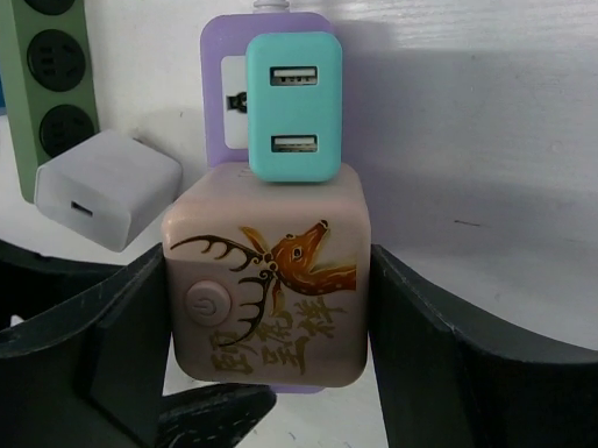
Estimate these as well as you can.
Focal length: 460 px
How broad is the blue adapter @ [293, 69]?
1.0 inches
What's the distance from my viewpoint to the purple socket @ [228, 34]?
6.0 inches
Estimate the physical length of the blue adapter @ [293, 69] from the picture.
1.5 inches
